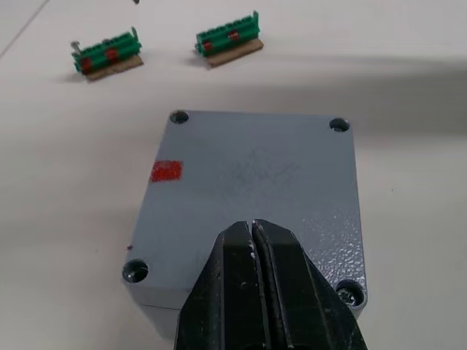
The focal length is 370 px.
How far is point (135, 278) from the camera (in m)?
0.11
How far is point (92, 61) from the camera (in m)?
0.24
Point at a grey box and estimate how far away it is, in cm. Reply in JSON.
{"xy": [282, 170], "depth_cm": 12.5}
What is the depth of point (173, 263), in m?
0.11
